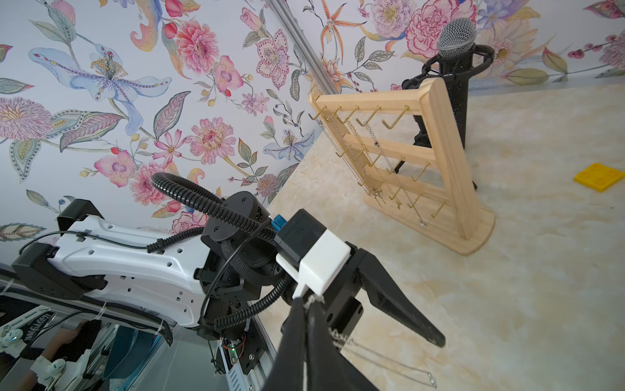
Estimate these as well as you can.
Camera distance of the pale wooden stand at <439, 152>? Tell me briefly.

Approximately 24.9 cm.

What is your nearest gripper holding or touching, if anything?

A thin chain, it appears

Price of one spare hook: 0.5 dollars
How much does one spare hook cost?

One spare hook costs 0.5 dollars.

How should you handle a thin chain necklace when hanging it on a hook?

Gently, without snagging or tangling it

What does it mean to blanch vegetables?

Boil briefly, then cool in ice water

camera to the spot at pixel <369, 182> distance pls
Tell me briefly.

Approximately 48.9 cm.

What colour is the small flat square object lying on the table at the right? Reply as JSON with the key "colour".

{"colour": "yellow"}

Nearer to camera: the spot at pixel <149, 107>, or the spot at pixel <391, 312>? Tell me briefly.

The nearer one is the spot at pixel <391, 312>.

